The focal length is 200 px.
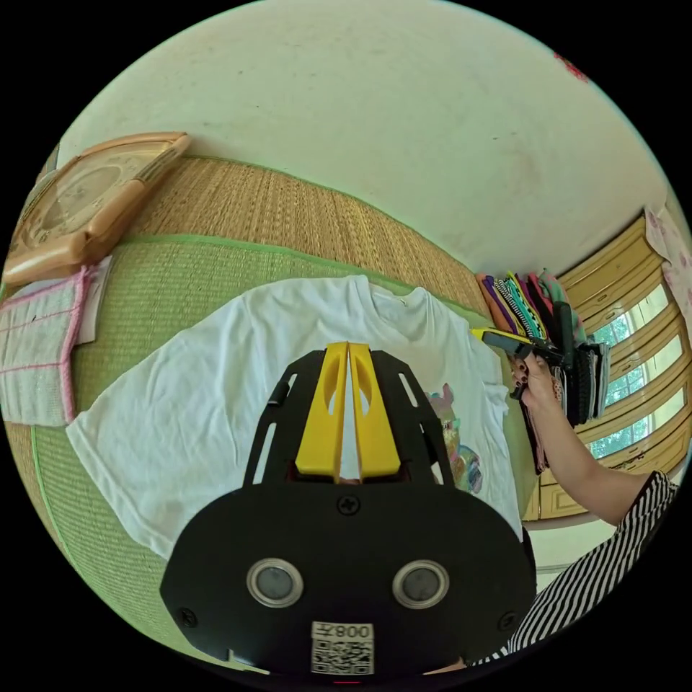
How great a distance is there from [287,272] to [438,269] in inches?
19.78

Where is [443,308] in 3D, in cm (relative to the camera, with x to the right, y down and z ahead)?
(23.4, -10.9, 46.1)

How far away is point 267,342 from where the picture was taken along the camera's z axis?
21.1 cm

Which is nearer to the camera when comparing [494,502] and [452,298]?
[494,502]

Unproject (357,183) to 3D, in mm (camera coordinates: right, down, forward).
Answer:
(23, -447, 424)

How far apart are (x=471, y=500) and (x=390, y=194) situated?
2.152 feet

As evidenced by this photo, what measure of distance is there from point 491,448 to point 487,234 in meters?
0.779

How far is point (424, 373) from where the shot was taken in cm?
33.8

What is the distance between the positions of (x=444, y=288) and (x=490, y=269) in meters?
0.586

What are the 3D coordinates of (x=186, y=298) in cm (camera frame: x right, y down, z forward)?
(-18.2, -6.2, 17.9)

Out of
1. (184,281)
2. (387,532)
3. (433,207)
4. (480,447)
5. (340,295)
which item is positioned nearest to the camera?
(387,532)

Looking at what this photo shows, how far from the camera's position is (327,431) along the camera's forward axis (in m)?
0.072

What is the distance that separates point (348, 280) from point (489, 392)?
46.3 centimetres

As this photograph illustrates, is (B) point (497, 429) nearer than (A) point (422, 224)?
Yes

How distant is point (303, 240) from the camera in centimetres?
30.7

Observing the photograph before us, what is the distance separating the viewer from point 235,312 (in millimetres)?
203

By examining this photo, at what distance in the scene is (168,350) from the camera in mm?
153

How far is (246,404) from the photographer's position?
7.08 inches

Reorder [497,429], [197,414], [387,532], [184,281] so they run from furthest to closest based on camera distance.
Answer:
[497,429]
[184,281]
[197,414]
[387,532]

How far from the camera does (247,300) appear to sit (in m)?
0.215

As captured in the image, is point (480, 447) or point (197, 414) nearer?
point (197, 414)

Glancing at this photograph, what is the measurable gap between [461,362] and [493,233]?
63.2cm

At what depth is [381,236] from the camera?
45.1 cm
